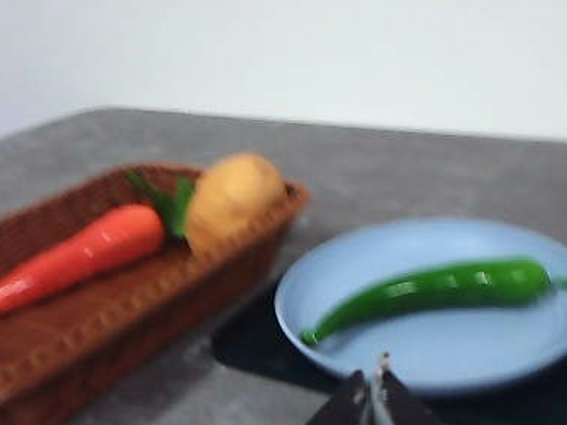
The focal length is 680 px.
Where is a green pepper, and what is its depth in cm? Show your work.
Pixel: (512, 281)
Endpoints: (323, 316), (546, 272)
Size in the image = √((546 - 323)² + (316 - 272)²) = 227 px
True size ≈ 14.2 cm
Depth = focal length · true size / size in the image = 680 · 14.2 / 227 = 42.5 cm
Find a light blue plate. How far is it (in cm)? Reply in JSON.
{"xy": [485, 349], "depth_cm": 39.9}
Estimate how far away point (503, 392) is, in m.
0.366
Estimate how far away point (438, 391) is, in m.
0.352
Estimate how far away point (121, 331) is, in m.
0.356
